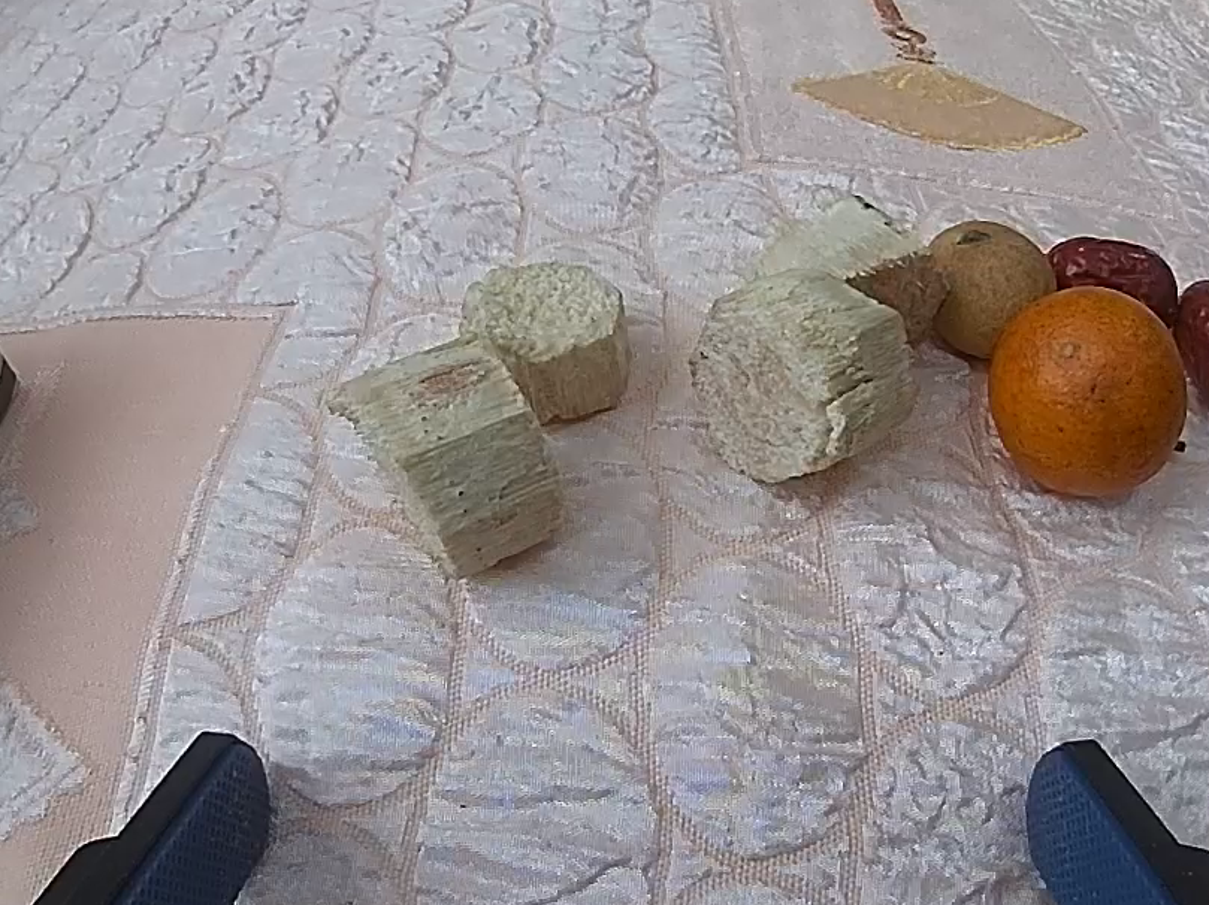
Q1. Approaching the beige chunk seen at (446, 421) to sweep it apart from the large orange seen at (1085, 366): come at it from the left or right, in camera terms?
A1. right

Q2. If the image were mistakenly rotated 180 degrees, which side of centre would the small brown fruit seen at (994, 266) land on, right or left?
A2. left

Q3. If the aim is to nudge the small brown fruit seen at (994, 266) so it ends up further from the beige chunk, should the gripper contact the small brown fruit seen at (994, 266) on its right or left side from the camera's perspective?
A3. left

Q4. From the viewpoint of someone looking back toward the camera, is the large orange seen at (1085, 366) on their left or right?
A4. left

